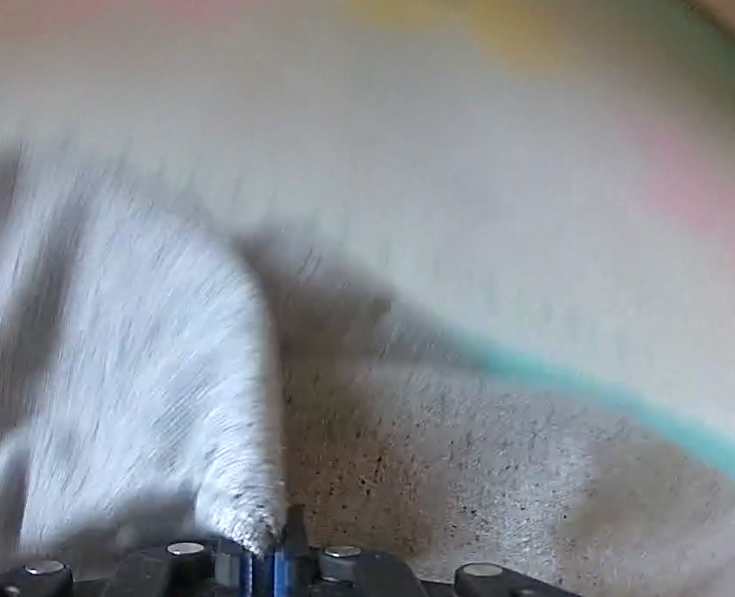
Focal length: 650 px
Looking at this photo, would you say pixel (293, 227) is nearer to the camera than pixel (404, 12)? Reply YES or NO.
YES
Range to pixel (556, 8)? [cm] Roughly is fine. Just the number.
80
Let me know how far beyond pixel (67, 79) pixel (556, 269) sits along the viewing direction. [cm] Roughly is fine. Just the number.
10
